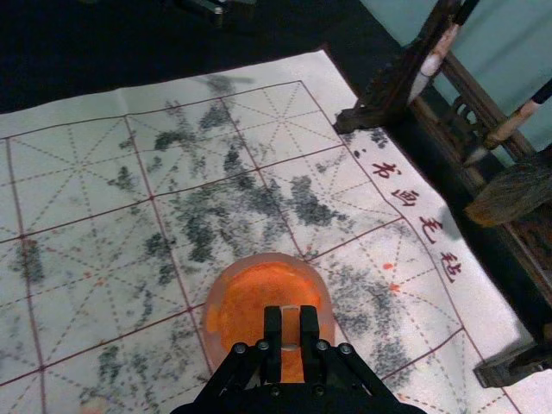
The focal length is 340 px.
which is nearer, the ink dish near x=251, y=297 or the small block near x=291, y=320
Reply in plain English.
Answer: It looks like the small block is nearer.
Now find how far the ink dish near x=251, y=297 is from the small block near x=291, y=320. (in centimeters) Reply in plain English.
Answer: Close to 8.9cm.
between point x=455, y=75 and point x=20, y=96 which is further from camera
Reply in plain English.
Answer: My answer is point x=20, y=96.
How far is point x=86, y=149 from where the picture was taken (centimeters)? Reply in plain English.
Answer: 29.5cm.
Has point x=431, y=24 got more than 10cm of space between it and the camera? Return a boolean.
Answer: true
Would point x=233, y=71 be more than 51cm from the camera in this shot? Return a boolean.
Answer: false
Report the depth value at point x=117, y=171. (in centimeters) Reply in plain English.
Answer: 28.9cm or so.
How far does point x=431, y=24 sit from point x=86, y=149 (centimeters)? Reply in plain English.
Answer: approx 30.3cm
